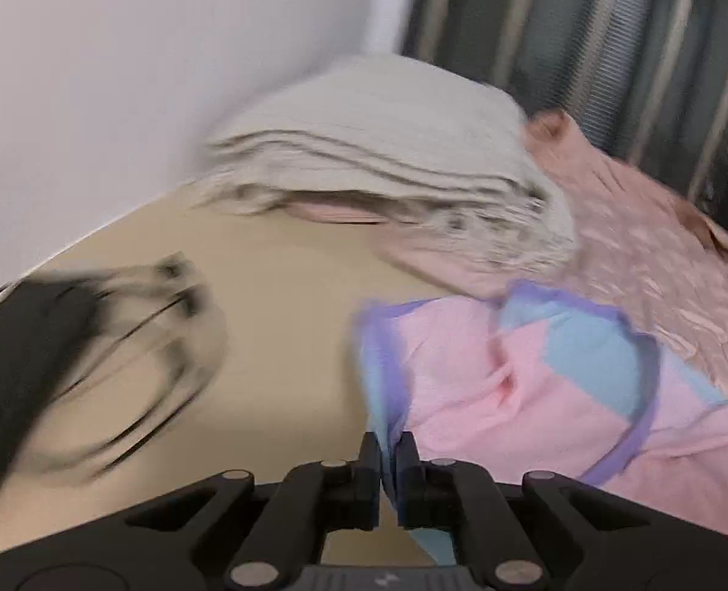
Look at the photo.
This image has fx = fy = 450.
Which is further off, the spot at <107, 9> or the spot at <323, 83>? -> The spot at <323, 83>
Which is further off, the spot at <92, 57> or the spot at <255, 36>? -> The spot at <255, 36>
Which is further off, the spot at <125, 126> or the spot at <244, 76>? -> The spot at <244, 76>
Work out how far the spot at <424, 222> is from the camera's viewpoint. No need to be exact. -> 15 in
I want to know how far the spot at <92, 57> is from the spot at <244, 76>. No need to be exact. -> 9 in
